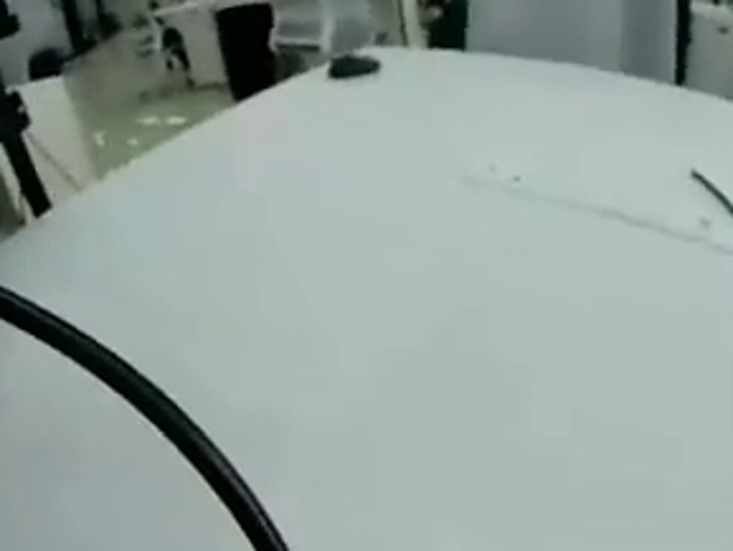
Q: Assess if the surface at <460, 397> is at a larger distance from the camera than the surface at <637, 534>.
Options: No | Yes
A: Yes
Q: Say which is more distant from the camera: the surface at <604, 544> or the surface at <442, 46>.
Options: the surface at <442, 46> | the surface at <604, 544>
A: the surface at <442, 46>
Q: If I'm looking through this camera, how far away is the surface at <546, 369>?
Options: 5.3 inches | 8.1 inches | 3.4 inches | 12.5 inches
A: 12.5 inches
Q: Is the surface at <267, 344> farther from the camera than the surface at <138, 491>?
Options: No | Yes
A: Yes
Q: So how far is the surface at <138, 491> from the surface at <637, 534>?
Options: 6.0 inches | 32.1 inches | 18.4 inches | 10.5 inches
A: 10.5 inches
